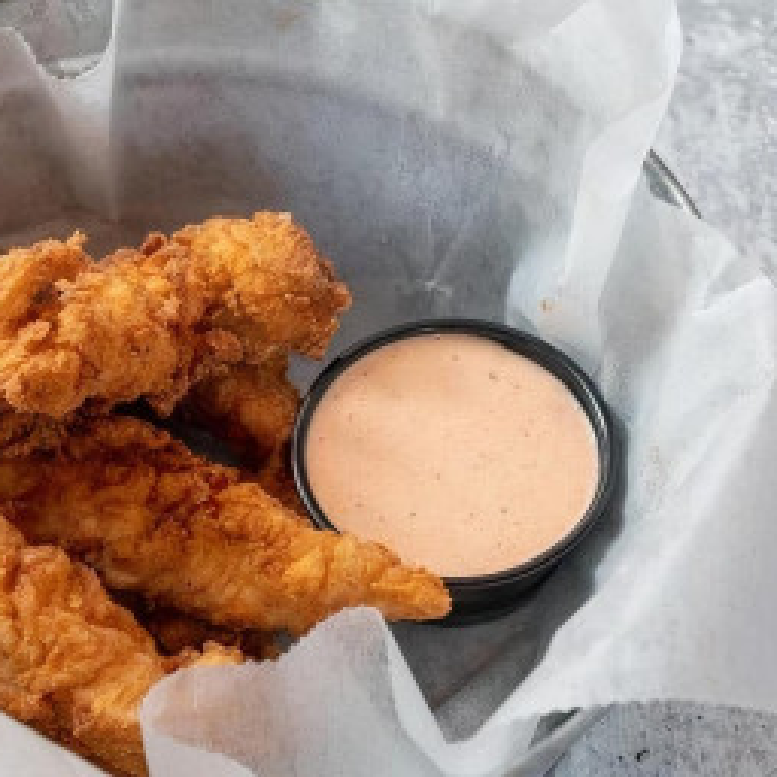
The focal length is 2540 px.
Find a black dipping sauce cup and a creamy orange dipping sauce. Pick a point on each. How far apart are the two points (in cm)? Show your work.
Black dipping sauce cup: at (569, 374), depth ≈ 56.8 cm
Creamy orange dipping sauce: at (450, 453), depth ≈ 55.7 cm
Gap in the image plane ≈ 3.3 cm
Depth gap = 56.8 − 55.7 = 1.1 cm
Straight-line distance = √(gap in the image plane² + depth gap²) = √(3.3² + 1.1²) = 3.5 cm
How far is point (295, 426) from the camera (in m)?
0.567
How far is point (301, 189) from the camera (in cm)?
62.0
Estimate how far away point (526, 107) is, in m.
0.579
